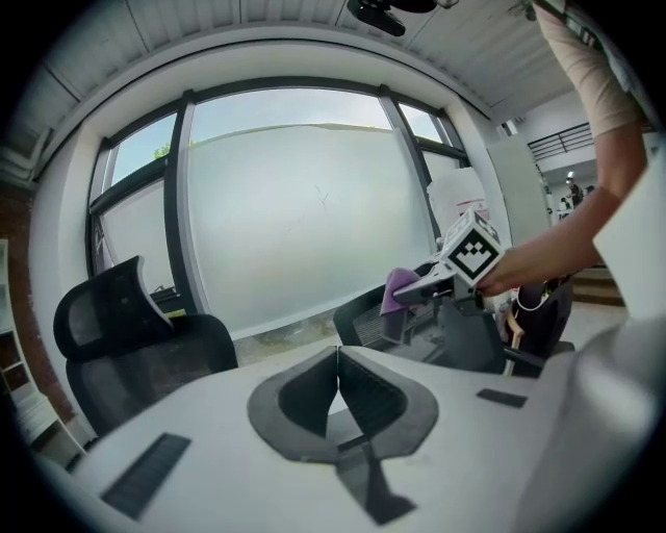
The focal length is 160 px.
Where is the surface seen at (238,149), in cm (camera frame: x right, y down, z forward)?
(-61.1, -74.2, 78.0)

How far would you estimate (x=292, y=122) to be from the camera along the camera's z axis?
874mm

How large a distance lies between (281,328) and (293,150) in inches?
44.82

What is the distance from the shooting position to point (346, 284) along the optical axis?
3.222ft

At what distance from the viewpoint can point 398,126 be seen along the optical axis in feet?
3.489

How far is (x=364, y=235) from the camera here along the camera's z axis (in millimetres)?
1012

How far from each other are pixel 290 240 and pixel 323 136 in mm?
789

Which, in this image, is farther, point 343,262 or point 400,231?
point 400,231

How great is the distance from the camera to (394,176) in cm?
108.4

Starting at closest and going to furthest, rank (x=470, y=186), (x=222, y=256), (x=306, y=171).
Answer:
(x=470, y=186) < (x=222, y=256) < (x=306, y=171)

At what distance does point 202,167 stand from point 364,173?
1090 mm

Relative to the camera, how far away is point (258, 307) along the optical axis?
839 millimetres

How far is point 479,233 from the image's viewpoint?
15.3 cm

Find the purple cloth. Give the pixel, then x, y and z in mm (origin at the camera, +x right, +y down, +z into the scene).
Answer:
[391, 303], at (112, 75, 289)

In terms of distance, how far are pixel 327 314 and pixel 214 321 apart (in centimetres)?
76.6

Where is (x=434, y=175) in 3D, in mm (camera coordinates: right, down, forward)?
(950, -847, 1218)

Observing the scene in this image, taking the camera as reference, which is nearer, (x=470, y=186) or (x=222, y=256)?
(x=470, y=186)

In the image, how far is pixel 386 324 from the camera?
295 mm
